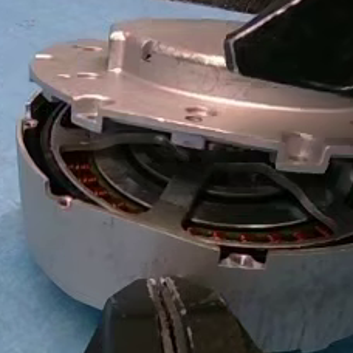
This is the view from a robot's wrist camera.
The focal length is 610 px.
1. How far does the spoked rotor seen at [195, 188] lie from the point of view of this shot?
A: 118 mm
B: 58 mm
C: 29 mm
A
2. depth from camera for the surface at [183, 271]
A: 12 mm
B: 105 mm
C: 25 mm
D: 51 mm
B
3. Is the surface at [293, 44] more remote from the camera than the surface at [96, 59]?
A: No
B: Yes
A
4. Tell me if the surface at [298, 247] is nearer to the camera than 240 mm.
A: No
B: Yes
B
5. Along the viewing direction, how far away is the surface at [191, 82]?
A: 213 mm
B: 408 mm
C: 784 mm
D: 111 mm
D
